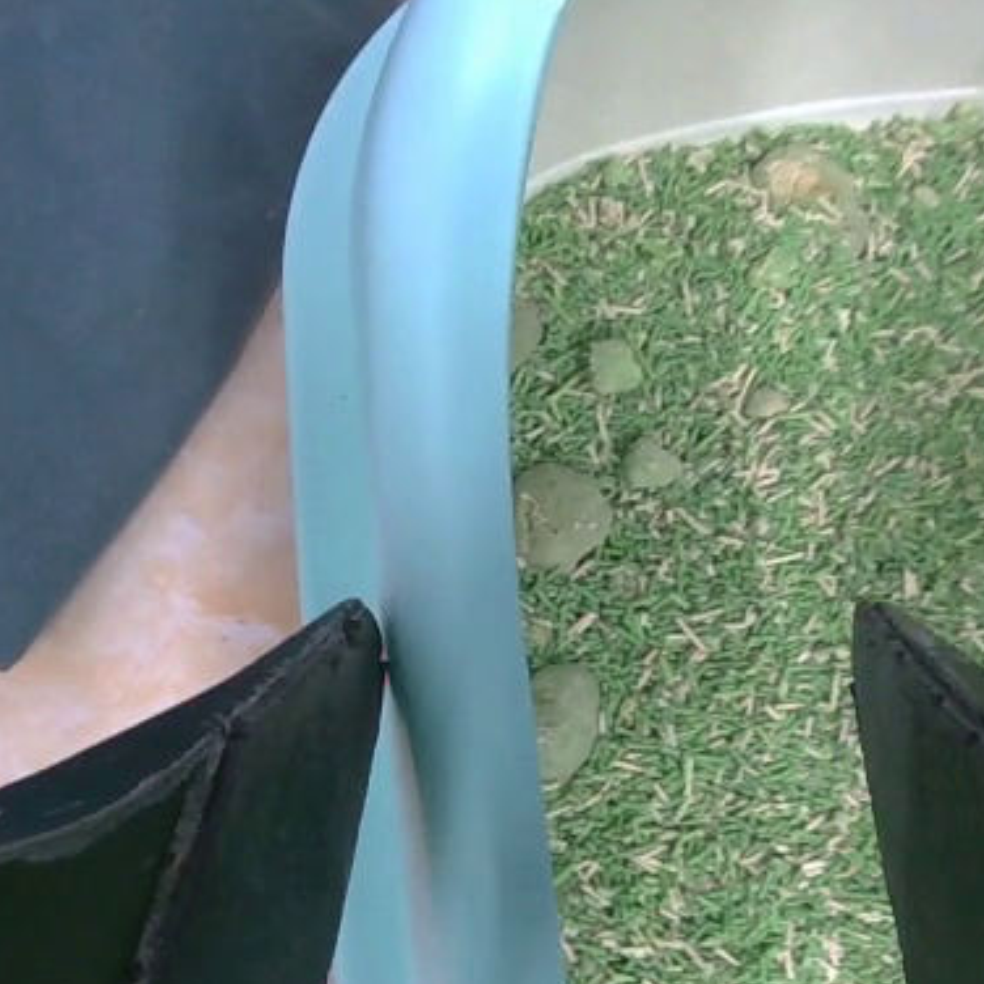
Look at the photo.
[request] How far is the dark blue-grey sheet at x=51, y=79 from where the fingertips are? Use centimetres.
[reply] roughly 20.4 cm
